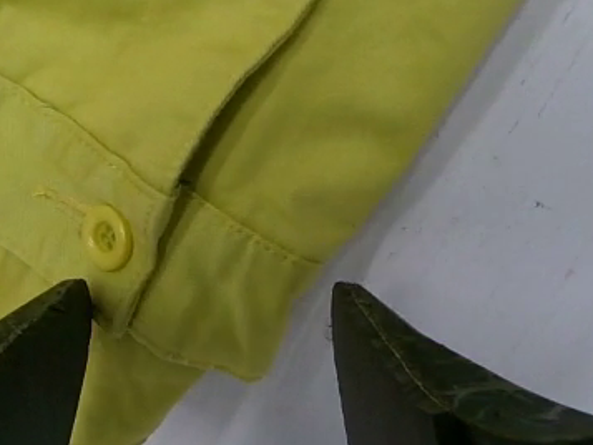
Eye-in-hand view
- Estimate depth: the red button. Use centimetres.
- I'd need a view that shows the red button, and this one doesn't.
